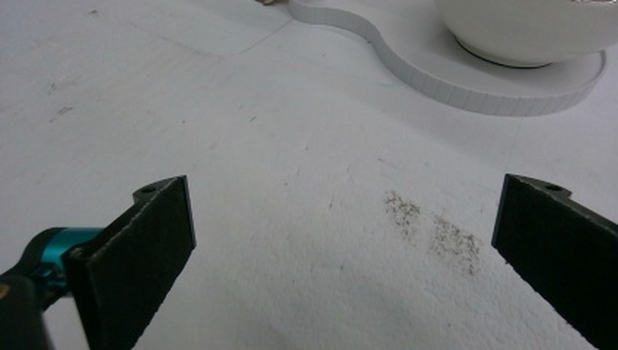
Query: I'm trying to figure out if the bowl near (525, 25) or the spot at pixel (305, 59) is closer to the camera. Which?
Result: The bowl near (525, 25).
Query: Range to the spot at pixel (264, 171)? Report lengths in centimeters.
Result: 17.6 cm.
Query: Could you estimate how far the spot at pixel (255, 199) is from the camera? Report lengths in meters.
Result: 0.165 m.
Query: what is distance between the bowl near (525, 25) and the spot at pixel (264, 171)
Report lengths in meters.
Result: 0.167 m.
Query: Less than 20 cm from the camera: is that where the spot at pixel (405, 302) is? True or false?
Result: True.
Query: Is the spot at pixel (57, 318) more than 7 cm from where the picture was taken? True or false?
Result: True.
